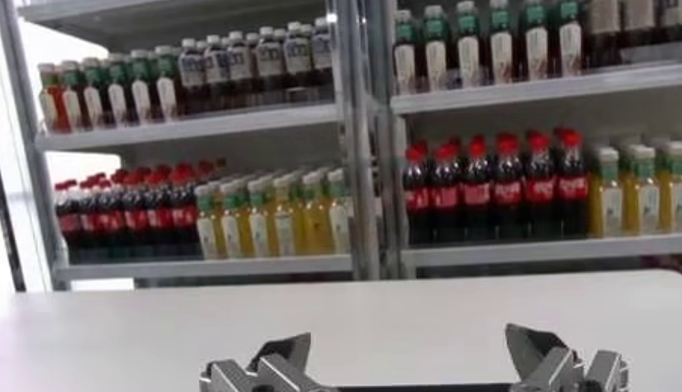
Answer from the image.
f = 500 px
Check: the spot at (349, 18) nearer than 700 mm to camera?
No.

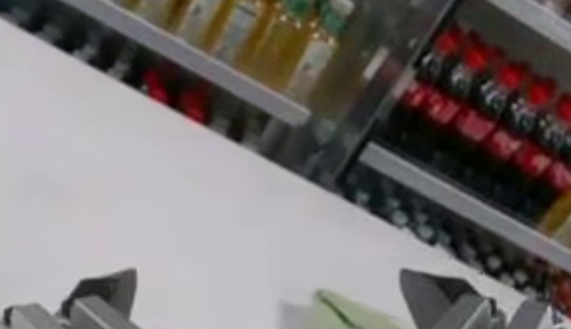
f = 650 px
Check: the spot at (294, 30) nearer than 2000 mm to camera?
Yes.

